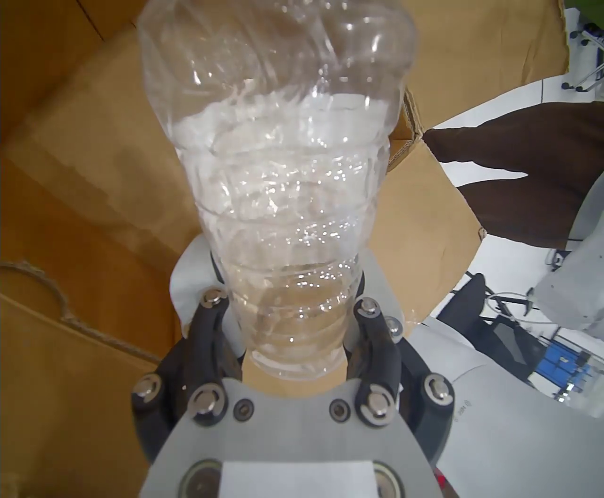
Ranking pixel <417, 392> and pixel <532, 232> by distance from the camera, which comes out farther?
Pixel <532, 232>.
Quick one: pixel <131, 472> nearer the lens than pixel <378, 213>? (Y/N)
Y.
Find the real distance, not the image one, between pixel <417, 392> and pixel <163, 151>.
12 inches.
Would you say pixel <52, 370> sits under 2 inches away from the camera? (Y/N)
N.
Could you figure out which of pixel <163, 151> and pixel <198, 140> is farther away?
Pixel <163, 151>.
